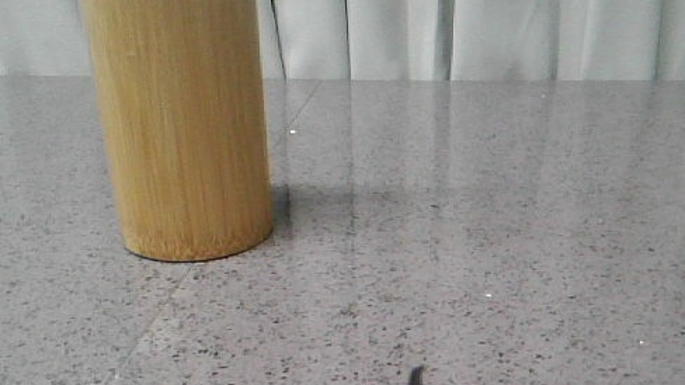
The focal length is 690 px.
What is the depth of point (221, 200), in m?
0.346
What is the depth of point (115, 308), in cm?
31.5
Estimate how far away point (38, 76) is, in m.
0.772
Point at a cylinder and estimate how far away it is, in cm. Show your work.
Pixel: (184, 114)
Edges: (102, 124), (264, 95)
Apparent span = √((264 − 102)² + (124 − 95)²) = 165 px
Real span ≈ 7.8 cm
Depth = focal length × real span / apparent span = 690 × 7.8 / 165 = 32.6 cm
